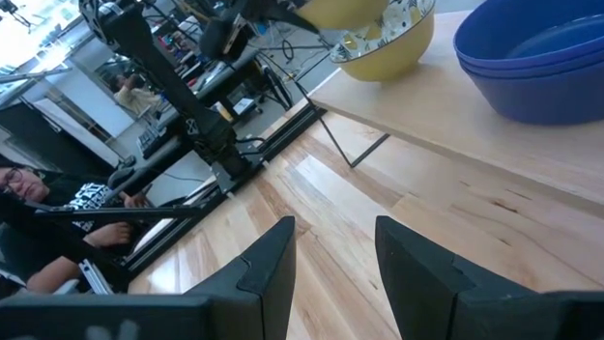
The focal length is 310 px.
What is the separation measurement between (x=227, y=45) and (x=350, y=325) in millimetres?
342

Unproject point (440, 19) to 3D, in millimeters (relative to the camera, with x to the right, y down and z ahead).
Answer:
(179, -195, 405)

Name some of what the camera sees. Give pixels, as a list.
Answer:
- person (90, 197)

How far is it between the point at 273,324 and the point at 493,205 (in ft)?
1.126

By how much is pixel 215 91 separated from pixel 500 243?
3.469ft

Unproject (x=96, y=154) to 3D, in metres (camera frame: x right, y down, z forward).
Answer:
(-2.644, -0.205, 4.045)

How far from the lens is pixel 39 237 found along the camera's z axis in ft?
1.986

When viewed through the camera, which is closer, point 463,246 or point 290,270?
point 290,270

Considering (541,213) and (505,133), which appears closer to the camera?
(505,133)

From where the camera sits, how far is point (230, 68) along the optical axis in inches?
45.94

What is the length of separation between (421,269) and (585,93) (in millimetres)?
165

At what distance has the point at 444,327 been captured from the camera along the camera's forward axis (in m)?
0.063

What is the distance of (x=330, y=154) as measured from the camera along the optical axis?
615 mm

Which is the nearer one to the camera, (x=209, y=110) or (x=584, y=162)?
(x=584, y=162)

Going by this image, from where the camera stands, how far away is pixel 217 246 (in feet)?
1.998

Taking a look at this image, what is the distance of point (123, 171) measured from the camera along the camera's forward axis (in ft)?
3.978

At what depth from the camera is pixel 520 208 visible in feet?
1.039

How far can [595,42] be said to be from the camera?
5.68 inches
